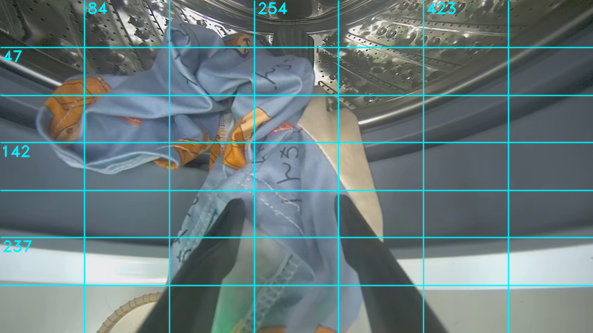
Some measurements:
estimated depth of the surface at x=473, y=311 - 40.7 cm
